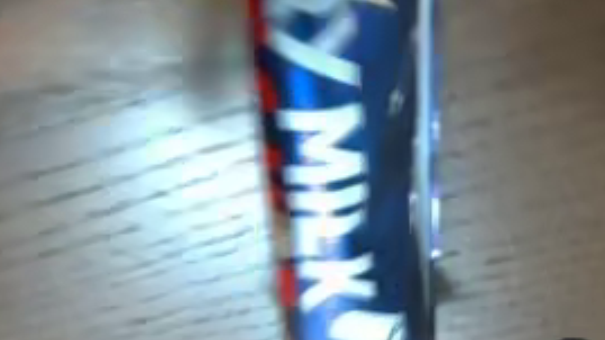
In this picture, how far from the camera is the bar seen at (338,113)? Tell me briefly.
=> The distance from the camera to the bar seen at (338,113) is 84 mm.
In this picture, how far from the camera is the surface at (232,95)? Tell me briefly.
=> The distance from the camera to the surface at (232,95) is 117 mm.
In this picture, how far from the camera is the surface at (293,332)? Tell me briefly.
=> The distance from the camera to the surface at (293,332) is 106 mm.
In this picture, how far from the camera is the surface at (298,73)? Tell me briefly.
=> The distance from the camera to the surface at (298,73) is 81 mm.
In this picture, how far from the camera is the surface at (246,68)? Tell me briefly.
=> The distance from the camera to the surface at (246,68) is 114 mm.
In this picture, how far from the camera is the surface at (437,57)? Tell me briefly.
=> The distance from the camera to the surface at (437,57) is 111 mm.
